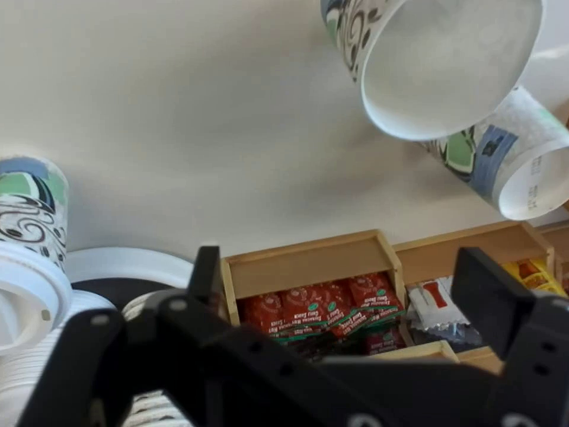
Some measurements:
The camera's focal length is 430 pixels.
Input: What's the range from the camera to the spot at [446, 152]?
Output: 317 mm
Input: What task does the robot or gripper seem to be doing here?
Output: Sorting or handling coffee station supplies
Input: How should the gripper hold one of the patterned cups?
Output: Grip it gently around the sides so the thin wall doesn't get crushed.
Input: Who's closer to the camera, the sachets at pixel [311, 306] or the spot at [219, 139]?
Output: The spot at [219, 139]
Input: For the log: distance between the sachets at pixel [311, 306] and the spot at [446, 152]?
Output: 171 mm
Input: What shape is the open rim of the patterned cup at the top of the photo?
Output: Round
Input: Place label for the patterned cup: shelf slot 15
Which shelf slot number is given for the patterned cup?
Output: The patterned cup should go in shelf slot 15.
